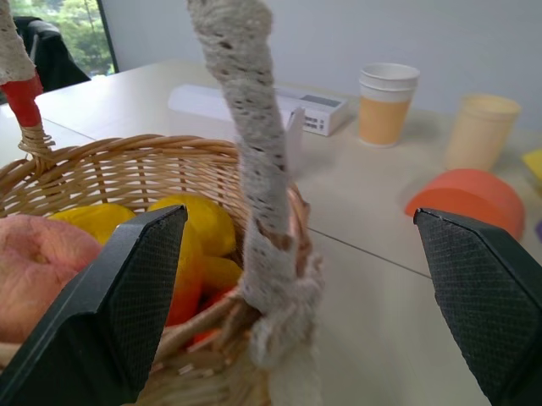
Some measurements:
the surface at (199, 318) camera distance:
10.4cm
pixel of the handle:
(255, 169)
